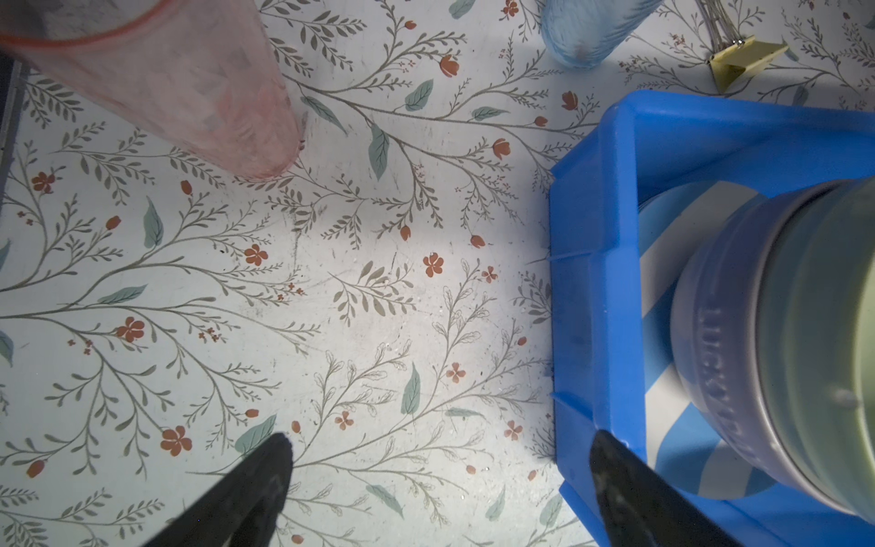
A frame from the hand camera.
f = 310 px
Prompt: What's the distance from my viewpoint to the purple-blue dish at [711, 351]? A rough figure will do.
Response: 15 cm.

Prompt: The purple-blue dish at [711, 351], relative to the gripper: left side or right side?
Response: Right.

